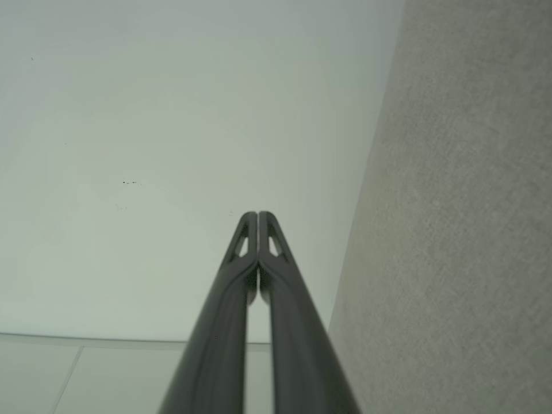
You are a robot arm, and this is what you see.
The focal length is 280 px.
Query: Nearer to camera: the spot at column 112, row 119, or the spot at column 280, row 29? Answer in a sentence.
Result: Looking at the spot at column 112, row 119 and the spot at column 280, row 29, what sits nearer the lens is the spot at column 280, row 29.
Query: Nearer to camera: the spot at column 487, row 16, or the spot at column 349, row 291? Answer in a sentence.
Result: Looking at the spot at column 487, row 16 and the spot at column 349, row 291, what sits nearer the lens is the spot at column 487, row 16.
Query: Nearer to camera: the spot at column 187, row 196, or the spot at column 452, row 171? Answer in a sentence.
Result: Looking at the spot at column 187, row 196 and the spot at column 452, row 171, what sits nearer the lens is the spot at column 452, row 171.
